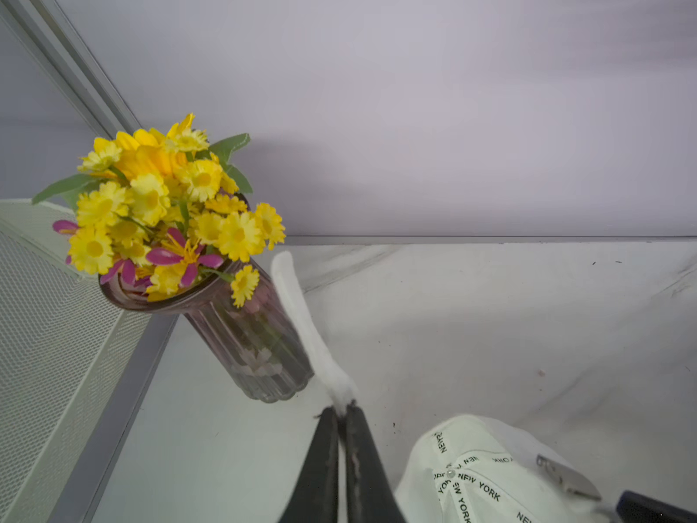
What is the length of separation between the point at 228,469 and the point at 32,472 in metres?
0.186

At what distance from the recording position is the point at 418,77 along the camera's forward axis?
0.916 ft

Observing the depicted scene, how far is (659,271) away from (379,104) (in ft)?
1.234

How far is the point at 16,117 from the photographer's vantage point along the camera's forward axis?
0.266 m

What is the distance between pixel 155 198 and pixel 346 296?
275mm

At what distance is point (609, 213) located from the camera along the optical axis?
1.244 ft

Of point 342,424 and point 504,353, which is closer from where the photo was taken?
point 342,424

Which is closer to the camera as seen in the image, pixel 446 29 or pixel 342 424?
pixel 342 424

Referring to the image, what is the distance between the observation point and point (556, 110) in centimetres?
29.0

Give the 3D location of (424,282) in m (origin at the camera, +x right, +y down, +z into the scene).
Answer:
(0.099, 0.025, 0.386)

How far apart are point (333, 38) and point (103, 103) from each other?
0.271 metres

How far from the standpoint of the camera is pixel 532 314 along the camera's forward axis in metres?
0.343

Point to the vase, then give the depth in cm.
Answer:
(252, 344), 25.1 cm

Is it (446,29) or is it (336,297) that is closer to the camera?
(446,29)

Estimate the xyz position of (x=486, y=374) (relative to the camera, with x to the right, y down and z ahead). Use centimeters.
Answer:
(14.7, 11.3, 31.5)

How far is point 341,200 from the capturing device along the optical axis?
417mm

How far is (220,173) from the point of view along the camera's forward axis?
0.153m

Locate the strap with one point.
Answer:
(297,307)

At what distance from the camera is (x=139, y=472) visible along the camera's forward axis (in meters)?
0.310
